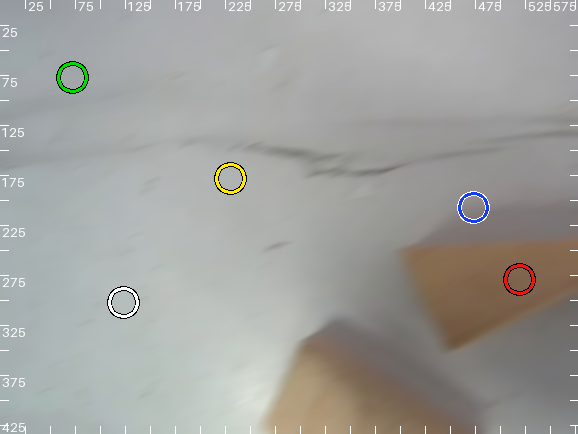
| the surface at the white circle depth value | 0.190 metres |
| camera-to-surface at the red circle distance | 0.111 metres |
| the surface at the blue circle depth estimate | 0.144 metres |
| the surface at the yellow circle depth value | 0.176 metres |
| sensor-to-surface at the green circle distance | 0.206 metres |
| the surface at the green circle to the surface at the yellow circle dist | 0.083 metres |
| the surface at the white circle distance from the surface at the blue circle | 0.132 metres |
